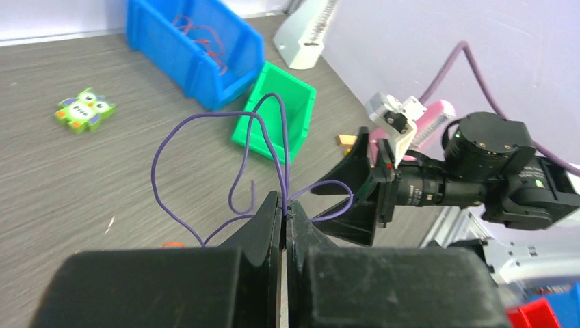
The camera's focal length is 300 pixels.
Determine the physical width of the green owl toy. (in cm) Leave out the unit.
5.7

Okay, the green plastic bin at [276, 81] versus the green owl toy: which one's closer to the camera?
green owl toy

